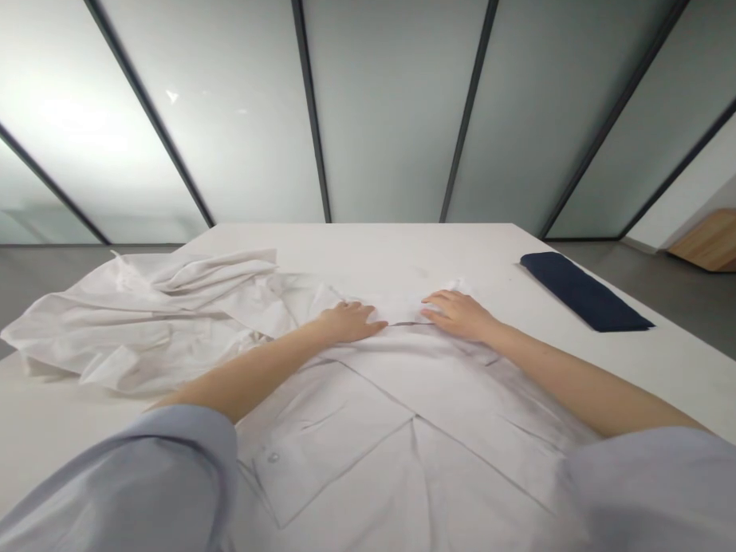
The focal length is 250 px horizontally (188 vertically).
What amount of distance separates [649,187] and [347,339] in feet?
10.623

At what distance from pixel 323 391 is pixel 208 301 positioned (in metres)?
0.289

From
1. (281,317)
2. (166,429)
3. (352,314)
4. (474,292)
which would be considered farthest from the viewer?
(474,292)

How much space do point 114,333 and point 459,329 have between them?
1.773ft

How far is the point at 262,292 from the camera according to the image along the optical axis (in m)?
0.509

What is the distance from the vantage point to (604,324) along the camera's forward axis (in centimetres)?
47.7

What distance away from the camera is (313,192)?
196.7cm

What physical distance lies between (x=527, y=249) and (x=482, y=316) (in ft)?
1.880

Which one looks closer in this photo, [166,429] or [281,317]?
[166,429]

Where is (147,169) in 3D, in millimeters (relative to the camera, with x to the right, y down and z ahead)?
(-1639, -1057, 1917)

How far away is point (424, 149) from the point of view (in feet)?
5.653

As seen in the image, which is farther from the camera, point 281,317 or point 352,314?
point 281,317

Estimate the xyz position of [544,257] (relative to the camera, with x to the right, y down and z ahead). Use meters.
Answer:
(0.497, -0.070, 0.671)

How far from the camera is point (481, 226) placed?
3.231 ft

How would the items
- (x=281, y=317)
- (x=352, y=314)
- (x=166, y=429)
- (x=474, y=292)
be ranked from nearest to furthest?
(x=166, y=429) → (x=352, y=314) → (x=281, y=317) → (x=474, y=292)

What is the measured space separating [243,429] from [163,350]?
21.2 centimetres

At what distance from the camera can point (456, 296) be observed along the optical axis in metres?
0.433

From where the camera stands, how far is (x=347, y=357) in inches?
16.16

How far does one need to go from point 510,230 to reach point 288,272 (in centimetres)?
85.1

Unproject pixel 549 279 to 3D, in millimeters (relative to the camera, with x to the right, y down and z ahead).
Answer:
(464, 12, 610)

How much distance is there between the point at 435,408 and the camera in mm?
330

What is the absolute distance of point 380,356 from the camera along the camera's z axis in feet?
1.347
